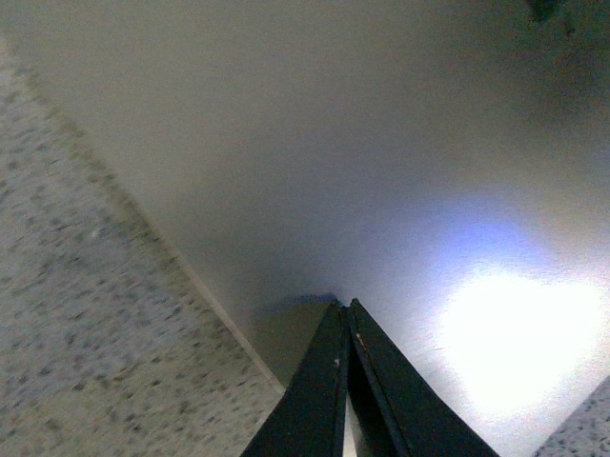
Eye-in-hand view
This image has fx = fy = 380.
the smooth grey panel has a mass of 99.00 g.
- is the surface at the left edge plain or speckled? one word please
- speckled
- Please tell me the depth of the spot at pixel (558,293) as seen from the camera.
- 4.4 in
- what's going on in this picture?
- a dark pointed gripper is up close to a smooth, flat grey surface with a bright glare on it, with a speckled surface alongside.
- What's the spatial distance between the spot @ (381,143) and the spot @ (76,333)?
- 4.2 in
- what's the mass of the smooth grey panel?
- the smooth grey panel has a mass of 99.00 g.
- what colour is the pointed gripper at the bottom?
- it's black.
